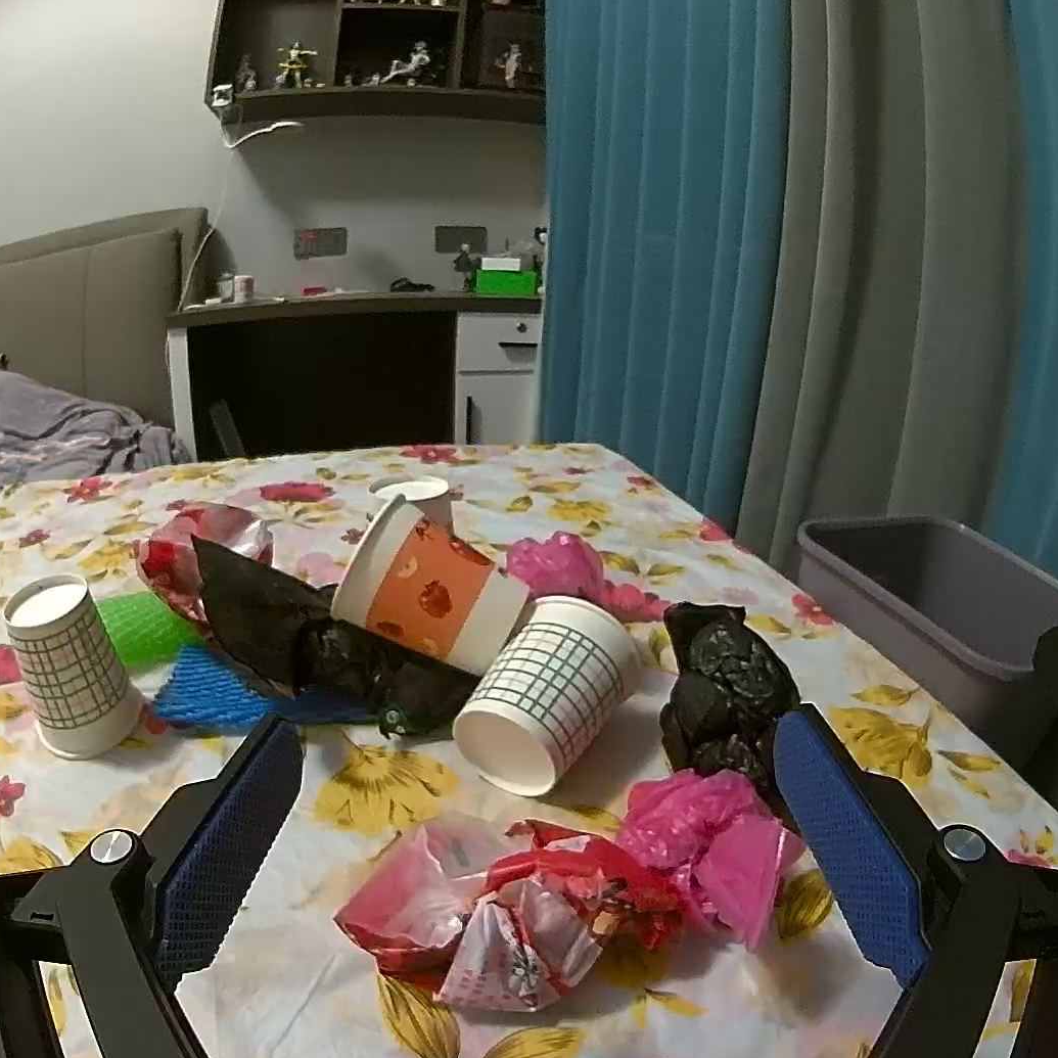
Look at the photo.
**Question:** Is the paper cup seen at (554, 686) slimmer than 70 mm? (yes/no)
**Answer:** Yes.

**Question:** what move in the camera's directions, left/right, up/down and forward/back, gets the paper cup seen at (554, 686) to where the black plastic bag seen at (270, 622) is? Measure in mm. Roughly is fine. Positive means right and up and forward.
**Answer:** [-133, +24, +12]

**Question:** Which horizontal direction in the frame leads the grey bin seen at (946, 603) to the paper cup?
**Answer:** left

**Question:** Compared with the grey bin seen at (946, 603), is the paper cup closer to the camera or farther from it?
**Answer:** closer

